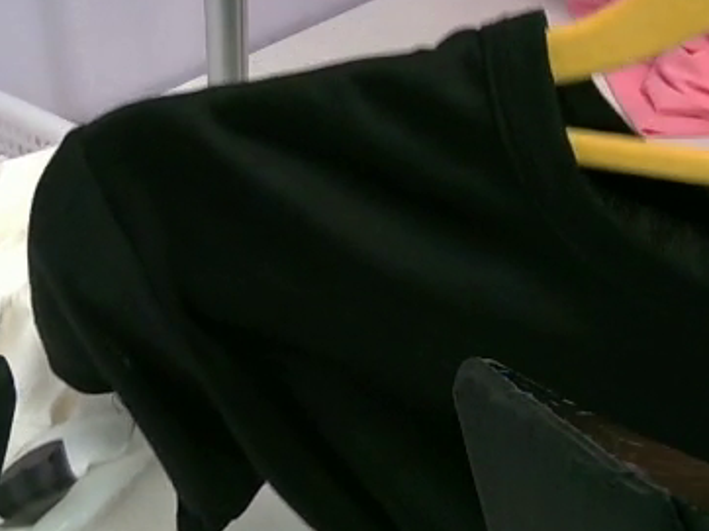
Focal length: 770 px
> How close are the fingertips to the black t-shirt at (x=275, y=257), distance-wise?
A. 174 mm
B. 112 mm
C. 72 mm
C
